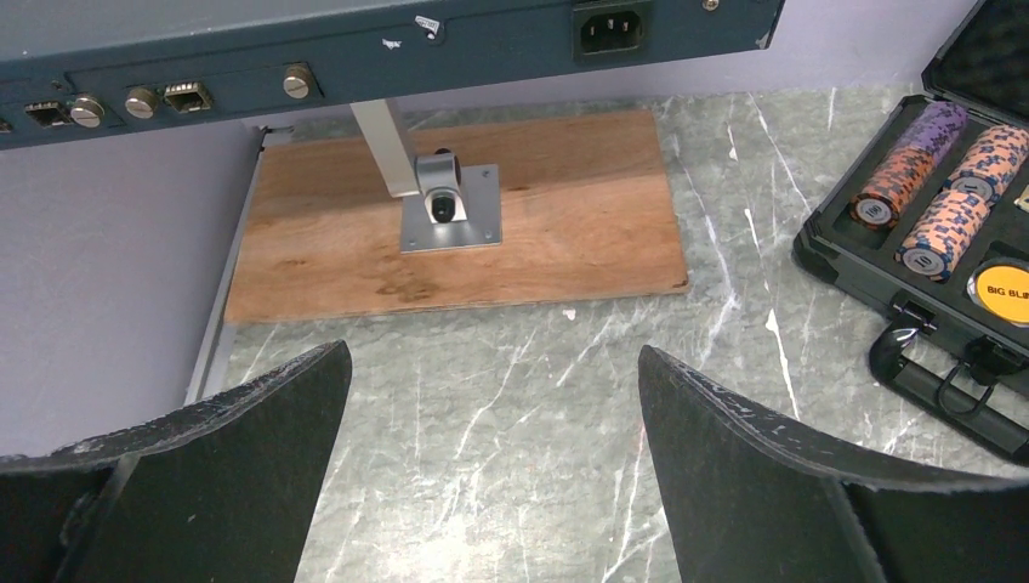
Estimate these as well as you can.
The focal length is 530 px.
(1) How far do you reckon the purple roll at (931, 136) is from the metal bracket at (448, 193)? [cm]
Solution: 42.9 centimetres
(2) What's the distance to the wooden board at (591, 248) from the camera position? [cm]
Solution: 49.8 centimetres
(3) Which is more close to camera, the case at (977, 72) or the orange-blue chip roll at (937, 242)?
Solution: The orange-blue chip roll
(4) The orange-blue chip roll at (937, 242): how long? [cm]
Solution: 7.8 centimetres
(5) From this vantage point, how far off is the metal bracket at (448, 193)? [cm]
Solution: 48.0 centimetres
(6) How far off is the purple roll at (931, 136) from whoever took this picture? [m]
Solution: 0.453 metres
